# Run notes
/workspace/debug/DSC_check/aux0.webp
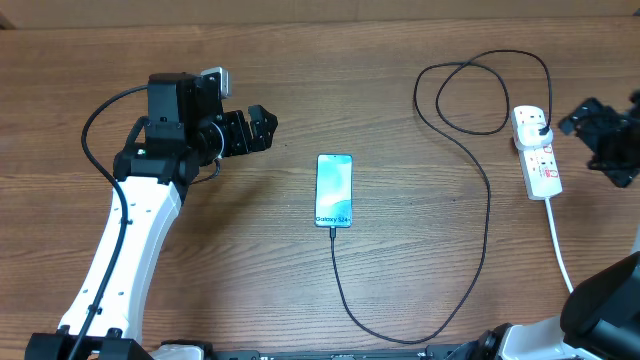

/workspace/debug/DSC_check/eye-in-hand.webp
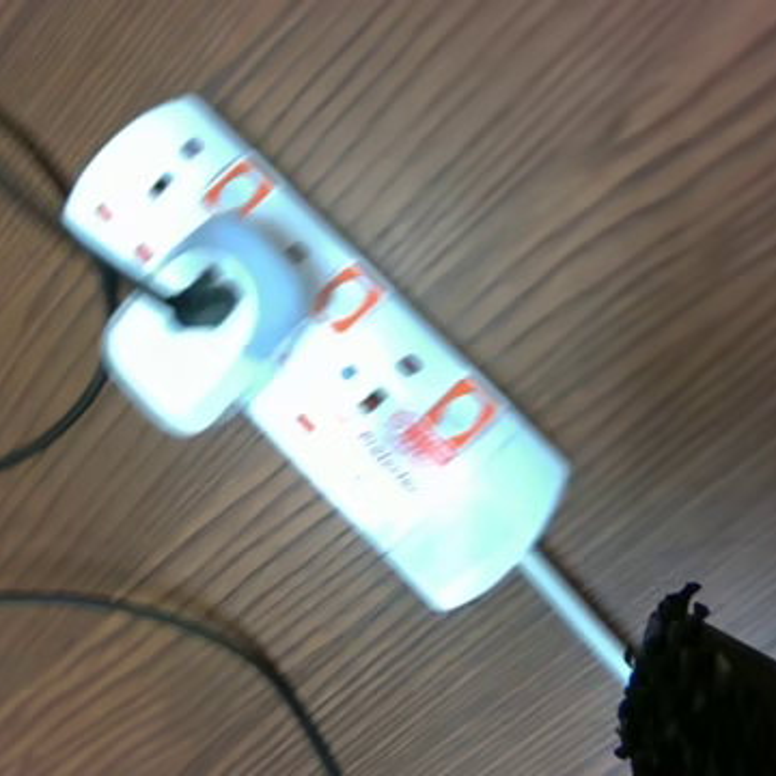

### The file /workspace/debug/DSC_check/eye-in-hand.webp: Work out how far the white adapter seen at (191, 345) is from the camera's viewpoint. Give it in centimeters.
21.8 cm

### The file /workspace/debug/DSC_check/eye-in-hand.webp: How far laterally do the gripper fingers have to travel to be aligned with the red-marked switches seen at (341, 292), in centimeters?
right: 1.2 cm

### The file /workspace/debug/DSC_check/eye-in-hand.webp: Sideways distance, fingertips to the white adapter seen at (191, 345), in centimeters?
left: 3.6 cm

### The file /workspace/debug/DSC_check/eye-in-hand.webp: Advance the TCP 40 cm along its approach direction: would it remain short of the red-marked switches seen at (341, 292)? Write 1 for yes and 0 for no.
0

